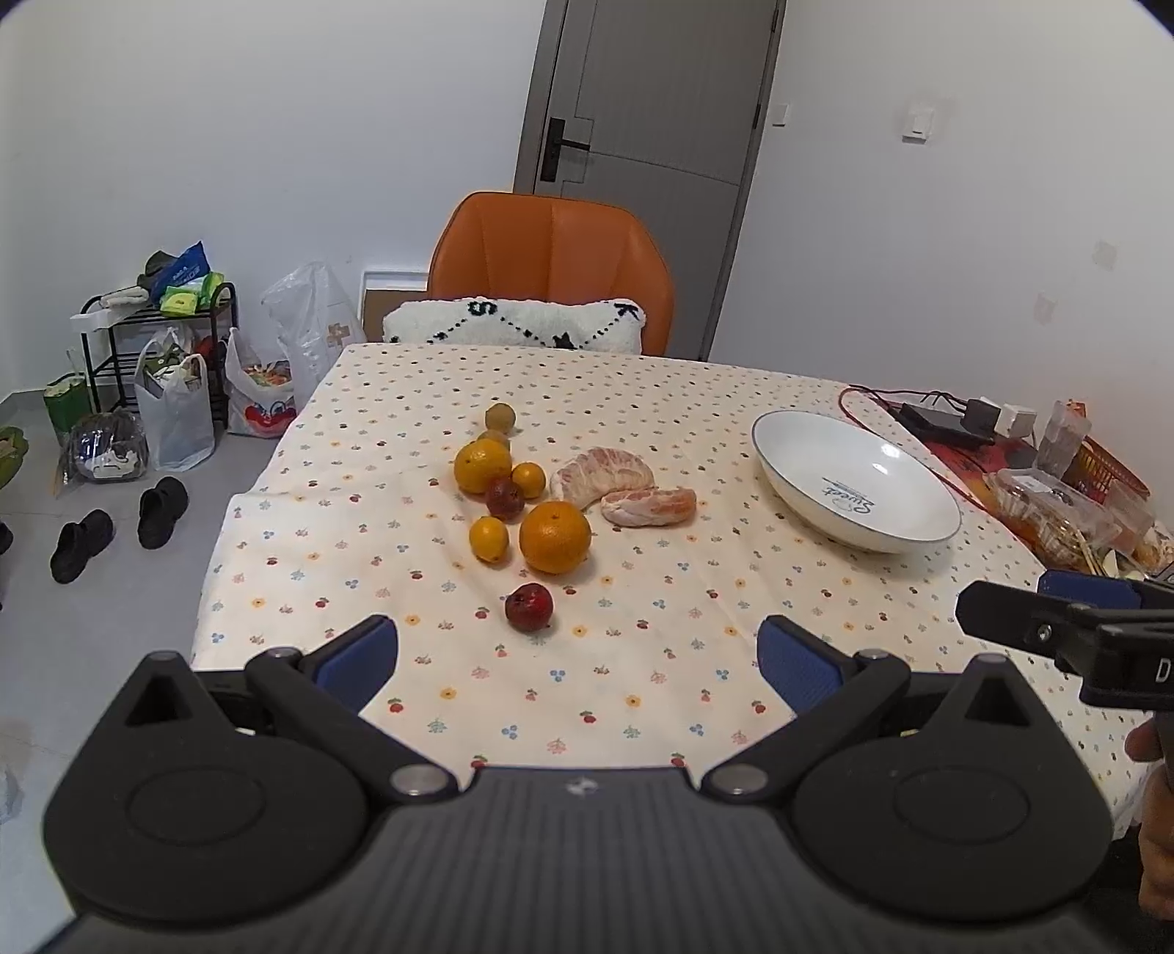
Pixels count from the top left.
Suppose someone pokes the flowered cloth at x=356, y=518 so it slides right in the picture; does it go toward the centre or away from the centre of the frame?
toward the centre
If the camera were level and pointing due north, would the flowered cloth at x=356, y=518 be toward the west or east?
west
